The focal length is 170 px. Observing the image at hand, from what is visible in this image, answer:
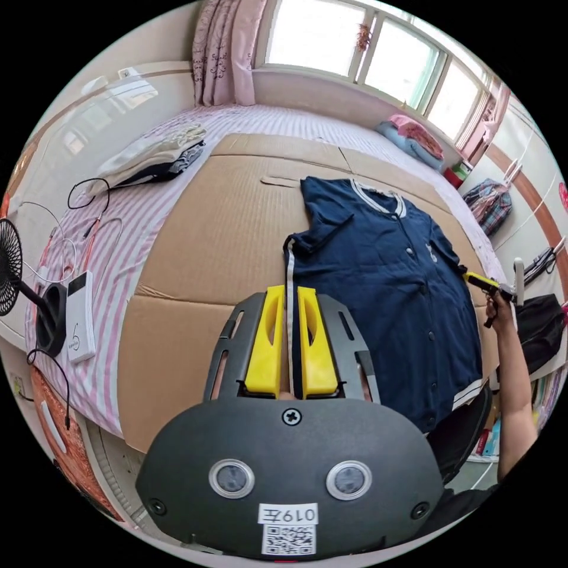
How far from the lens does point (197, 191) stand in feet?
1.276

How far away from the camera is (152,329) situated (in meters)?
0.232

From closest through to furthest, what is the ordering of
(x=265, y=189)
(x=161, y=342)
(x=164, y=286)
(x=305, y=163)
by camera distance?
(x=161, y=342) → (x=164, y=286) → (x=265, y=189) → (x=305, y=163)

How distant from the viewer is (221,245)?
0.323 meters

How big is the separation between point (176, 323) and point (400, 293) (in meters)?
0.453

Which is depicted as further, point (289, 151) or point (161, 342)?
point (289, 151)

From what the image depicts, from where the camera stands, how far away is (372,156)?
70.7cm

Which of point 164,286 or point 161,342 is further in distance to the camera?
point 164,286

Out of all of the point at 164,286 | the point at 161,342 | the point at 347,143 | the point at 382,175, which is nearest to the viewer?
the point at 161,342

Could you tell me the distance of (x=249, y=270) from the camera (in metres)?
0.308

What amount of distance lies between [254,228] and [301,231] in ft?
0.348

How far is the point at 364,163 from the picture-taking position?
63.4cm

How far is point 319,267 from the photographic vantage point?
0.320 metres

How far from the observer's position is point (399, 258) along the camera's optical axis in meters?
0.372

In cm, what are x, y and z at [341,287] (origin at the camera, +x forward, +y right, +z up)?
(31.1, 10.5, 0.0)

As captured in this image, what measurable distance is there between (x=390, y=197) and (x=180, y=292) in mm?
743

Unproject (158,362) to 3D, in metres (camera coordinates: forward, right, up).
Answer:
(0.212, -0.213, -0.125)

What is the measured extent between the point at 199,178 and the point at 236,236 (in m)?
0.306

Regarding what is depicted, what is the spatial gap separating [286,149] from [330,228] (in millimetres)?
501

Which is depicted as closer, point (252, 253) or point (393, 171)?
point (252, 253)

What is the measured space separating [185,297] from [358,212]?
48.8cm

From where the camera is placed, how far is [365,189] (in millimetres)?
498

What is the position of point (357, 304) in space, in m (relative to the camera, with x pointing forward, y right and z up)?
(0.297, 0.134, -0.031)
